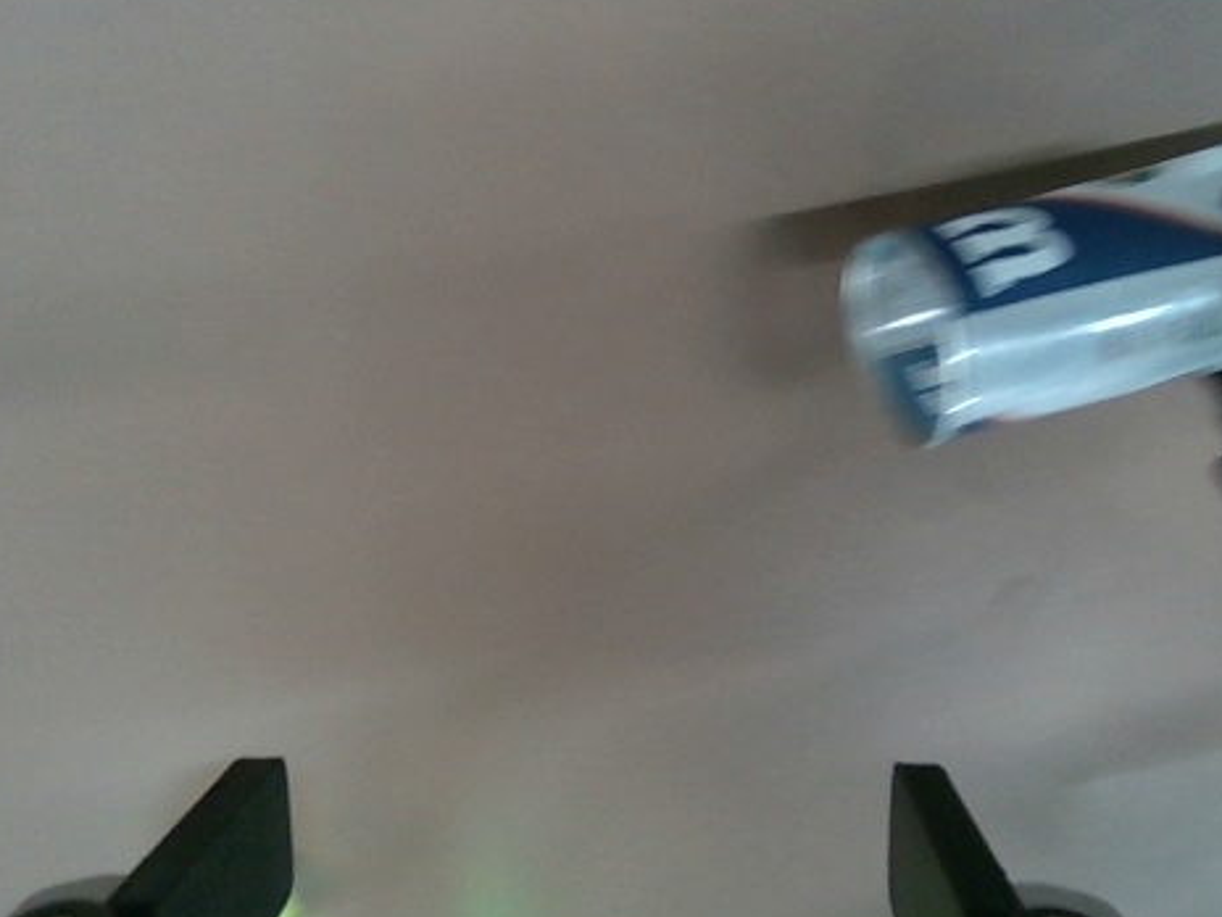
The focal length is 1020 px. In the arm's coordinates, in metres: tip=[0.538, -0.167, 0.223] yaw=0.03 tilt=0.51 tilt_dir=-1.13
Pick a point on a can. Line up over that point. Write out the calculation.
Can: pixel (1115, 285)
Spot straight below the gripper: (477, 273)
Offset right in the image ≈ 0.199 m
Offset up in the image ≈ 0.005 m
Image right, in the arm's axes = (cos(yaw), sin(yaw)) = (cos(0.03), sin(0.03)) = (1.000, 0.030)
Image up, in the arm's axes = (-sin(yaw), cos(yaw)) = (-0.030, 1.000)
Move = offset right · image right + offset up · image up = 0.199 · (1.000, 0.030) + 0.005 · (-0.030, 1.000) = (0.199, 0.011) m
Target = tip + move = (0.538, -0.167) + (0.199, 0.011) = (0.737, -0.156) m
Distance to move = √(0.199² + 0.011²) = 0.199 m
Lined up to begin with (within 0.02 m)? 0.199 ≥ 0.02, so no
